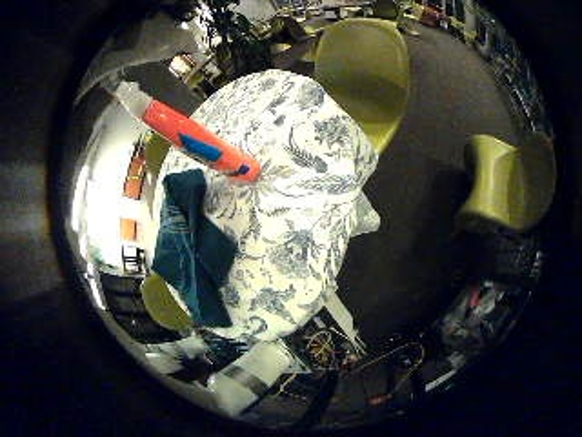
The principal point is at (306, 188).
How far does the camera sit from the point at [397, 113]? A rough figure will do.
49 centimeters
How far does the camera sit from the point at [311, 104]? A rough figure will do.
28 centimeters
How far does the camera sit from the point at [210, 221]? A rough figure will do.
27 centimeters
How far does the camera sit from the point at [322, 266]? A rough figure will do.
19 centimeters
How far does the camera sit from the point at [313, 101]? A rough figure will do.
29 centimeters
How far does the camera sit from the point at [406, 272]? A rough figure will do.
72 centimeters
